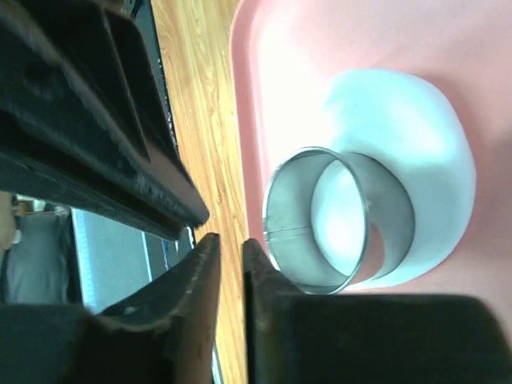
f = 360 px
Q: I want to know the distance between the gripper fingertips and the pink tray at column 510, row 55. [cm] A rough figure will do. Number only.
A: 13
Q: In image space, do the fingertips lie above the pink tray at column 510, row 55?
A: no
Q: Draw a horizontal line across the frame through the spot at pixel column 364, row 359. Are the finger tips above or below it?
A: above
